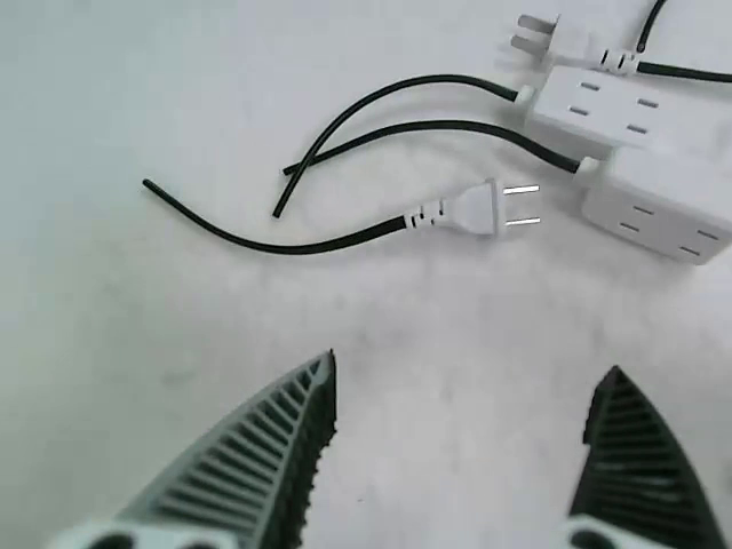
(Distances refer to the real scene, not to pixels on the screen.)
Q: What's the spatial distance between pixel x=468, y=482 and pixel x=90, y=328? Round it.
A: About 15 centimetres
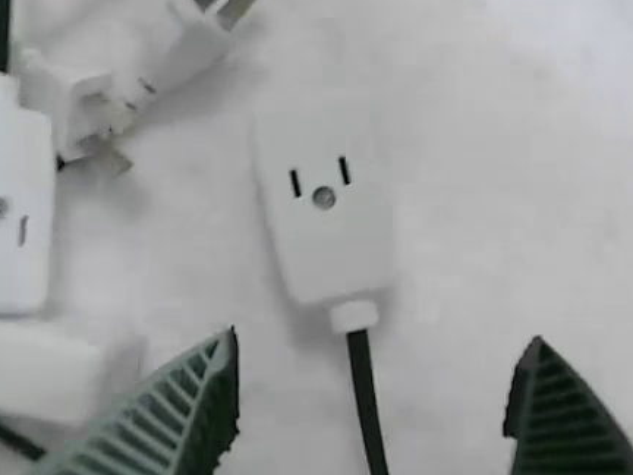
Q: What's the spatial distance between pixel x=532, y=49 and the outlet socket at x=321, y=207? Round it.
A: About 6 centimetres
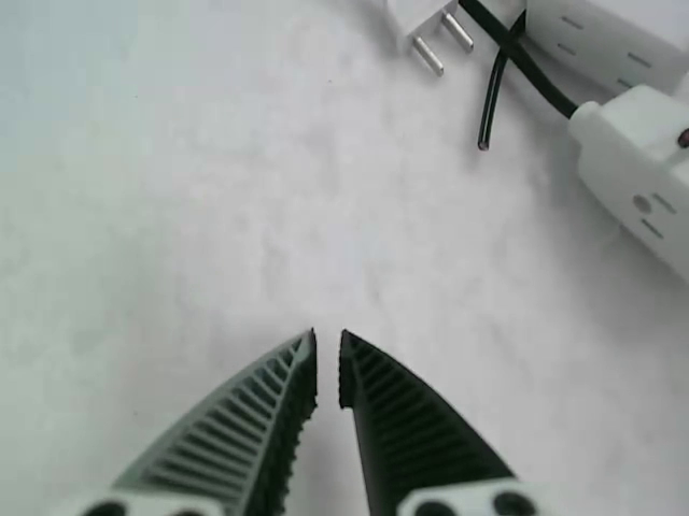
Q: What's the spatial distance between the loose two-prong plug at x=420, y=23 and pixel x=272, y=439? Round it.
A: About 13 centimetres
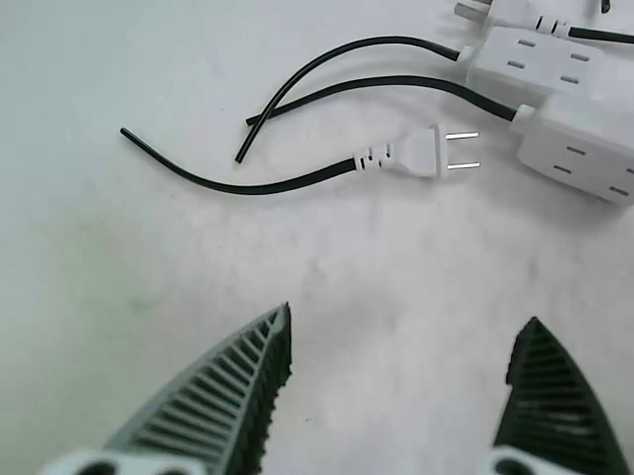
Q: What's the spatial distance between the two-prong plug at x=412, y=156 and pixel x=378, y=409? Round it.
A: About 9 centimetres
